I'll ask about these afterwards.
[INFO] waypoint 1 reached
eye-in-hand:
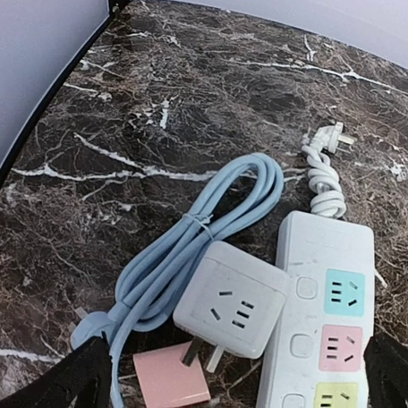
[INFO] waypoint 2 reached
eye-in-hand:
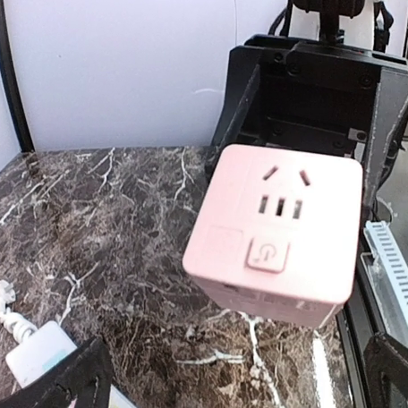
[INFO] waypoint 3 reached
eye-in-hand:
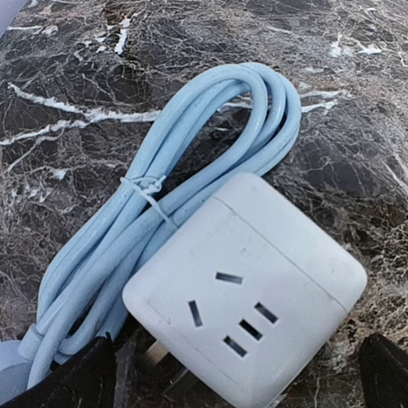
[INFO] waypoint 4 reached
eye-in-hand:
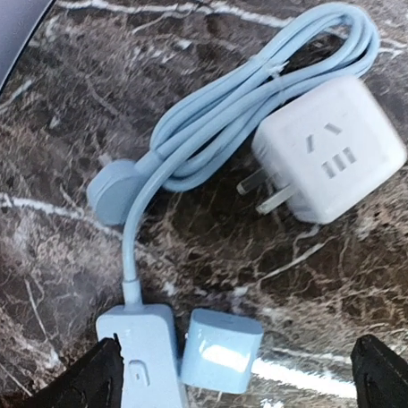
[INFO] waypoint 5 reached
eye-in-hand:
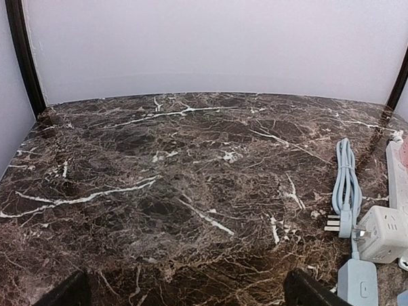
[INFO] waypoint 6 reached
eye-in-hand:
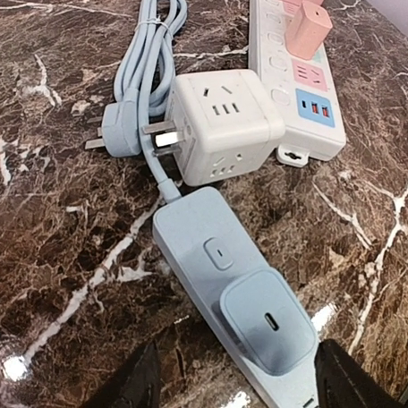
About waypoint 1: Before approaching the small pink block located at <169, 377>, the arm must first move 43 millimetres left and 83 millimetres down.
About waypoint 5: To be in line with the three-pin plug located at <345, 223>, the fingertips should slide 193 millimetres right.
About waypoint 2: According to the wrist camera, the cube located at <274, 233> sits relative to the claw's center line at 32 millimetres up.
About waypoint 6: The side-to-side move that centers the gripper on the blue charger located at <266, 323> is 9 millimetres right.
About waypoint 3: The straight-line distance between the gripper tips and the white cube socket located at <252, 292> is 29 millimetres.
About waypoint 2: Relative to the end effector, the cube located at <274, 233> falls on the right.
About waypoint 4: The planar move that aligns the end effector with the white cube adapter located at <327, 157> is 39 millimetres right and 48 millimetres up.
